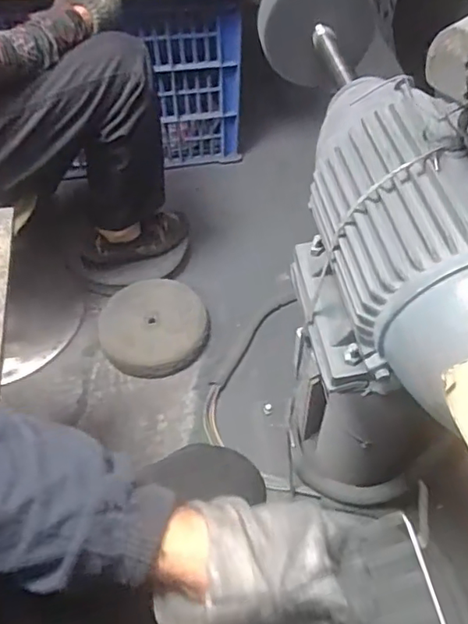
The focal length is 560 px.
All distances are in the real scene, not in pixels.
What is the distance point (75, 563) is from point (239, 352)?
0.815 meters

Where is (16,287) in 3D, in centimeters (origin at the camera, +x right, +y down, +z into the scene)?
(-47.3, -5.6, 128.5)

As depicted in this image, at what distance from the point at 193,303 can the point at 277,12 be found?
1.946 feet

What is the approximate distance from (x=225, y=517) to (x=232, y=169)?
52.11 inches

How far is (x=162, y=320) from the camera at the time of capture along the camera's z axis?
118.8 centimetres

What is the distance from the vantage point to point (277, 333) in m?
1.197

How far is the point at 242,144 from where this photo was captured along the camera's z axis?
1.582 m

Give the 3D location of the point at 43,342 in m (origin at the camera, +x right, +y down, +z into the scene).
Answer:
(-0.389, 0.060, 1.203)

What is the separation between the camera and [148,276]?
126.7 cm

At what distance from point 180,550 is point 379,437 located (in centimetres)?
57.6

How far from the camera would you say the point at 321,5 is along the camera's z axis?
0.811 meters

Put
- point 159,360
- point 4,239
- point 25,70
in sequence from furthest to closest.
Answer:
point 159,360, point 25,70, point 4,239

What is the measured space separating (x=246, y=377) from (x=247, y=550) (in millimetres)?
761

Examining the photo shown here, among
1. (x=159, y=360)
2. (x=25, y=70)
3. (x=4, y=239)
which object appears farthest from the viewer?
(x=159, y=360)

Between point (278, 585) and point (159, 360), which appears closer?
point (278, 585)

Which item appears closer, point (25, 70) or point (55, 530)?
point (55, 530)

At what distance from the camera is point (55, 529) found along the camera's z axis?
0.391 metres

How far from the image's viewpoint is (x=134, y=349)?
117.5 centimetres

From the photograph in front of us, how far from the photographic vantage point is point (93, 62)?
895mm

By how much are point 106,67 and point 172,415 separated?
2.096 ft

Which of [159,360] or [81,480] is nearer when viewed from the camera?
[81,480]

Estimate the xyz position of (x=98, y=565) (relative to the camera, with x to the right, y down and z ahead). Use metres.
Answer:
(-0.089, 0.169, 0.391)

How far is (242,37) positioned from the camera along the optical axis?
1341 mm
